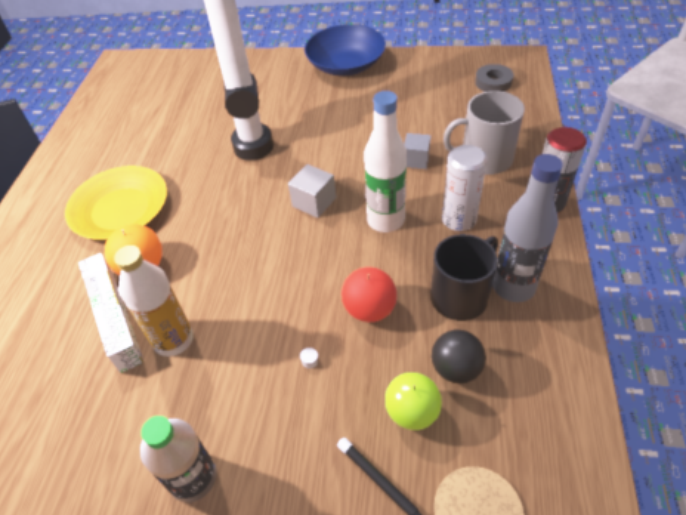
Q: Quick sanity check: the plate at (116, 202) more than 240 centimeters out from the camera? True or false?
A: false
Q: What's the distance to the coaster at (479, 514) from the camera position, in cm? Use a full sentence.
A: Measured from the camera, the coaster at (479, 514) is 63.9 centimeters away.
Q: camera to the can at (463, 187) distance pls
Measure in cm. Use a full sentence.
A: The depth of the can at (463, 187) is 82.2 centimeters.
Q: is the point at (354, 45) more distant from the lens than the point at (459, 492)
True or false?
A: true
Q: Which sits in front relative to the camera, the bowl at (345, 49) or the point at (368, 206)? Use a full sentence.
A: Weighing the bowl at (345, 49) against the point at (368, 206) for camera distance, the nearer is the point at (368, 206).
